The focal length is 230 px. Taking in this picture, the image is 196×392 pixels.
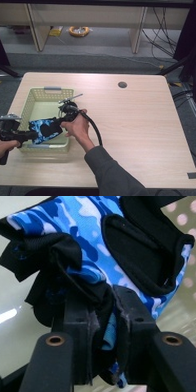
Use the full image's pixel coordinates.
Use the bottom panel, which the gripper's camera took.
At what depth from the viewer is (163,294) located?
105 millimetres

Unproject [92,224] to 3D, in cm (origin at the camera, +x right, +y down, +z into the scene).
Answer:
(-0.3, -2.9, 9.2)

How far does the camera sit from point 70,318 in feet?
0.254

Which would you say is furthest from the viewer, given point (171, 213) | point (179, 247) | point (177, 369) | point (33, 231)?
point (171, 213)

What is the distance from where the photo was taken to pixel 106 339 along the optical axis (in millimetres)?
88

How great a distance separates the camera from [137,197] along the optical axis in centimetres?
12.4

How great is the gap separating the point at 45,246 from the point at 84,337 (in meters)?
0.037

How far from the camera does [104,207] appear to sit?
0.332ft

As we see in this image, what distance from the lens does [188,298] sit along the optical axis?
0.216 meters

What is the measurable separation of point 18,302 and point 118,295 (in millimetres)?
108

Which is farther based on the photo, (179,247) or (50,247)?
(179,247)

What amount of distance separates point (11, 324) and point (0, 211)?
10.4 centimetres

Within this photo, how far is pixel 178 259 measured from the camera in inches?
4.54

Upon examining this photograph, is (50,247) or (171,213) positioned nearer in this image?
(50,247)

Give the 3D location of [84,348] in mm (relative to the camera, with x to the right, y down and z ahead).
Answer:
(-5, 18, 76)

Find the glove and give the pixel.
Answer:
(90, 261)

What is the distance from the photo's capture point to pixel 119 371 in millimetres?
84
